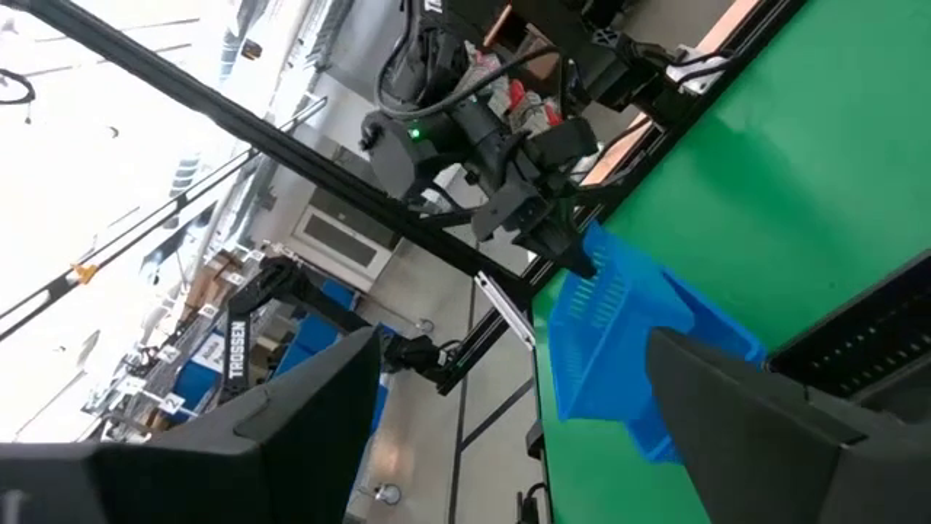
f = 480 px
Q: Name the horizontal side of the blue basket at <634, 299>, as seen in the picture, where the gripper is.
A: left
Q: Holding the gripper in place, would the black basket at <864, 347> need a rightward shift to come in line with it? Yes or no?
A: no
